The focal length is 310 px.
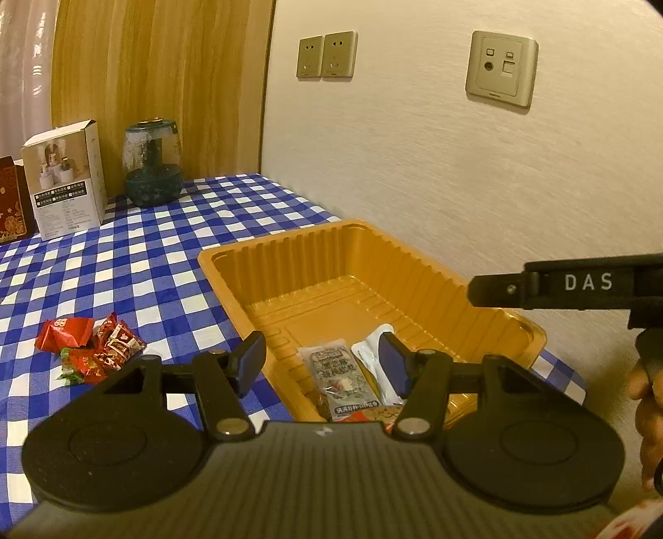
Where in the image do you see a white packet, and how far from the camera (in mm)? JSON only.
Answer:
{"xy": [369, 352], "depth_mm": 263}

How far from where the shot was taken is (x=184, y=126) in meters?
0.606

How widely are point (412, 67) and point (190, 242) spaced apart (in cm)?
41.5

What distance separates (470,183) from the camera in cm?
34.5

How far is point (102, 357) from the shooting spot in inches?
8.56

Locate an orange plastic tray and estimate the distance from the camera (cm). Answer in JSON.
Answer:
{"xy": [226, 259], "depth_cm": 30.3}

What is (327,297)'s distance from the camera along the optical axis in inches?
14.03

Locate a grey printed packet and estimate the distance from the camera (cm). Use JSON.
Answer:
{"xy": [337, 379], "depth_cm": 22.8}

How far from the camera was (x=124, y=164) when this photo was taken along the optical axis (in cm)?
49.0

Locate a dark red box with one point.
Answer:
(12, 203)

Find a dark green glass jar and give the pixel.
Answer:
(153, 166)

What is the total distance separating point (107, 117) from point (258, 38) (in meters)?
0.395

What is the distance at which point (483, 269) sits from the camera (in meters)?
0.357

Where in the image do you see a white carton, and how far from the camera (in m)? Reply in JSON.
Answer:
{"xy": [66, 186], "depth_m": 0.389}

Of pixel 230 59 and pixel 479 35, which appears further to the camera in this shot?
pixel 230 59

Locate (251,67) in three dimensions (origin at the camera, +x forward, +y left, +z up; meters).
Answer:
(0.624, 0.170, 0.465)

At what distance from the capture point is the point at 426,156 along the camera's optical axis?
0.388 m

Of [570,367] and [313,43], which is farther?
[313,43]

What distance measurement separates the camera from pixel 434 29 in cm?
30.8

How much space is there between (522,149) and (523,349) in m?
0.214

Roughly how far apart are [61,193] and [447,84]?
63.1cm

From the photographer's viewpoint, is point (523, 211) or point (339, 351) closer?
point (339, 351)

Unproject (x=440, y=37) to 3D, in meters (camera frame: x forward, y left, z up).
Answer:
(0.307, -0.155, 0.296)
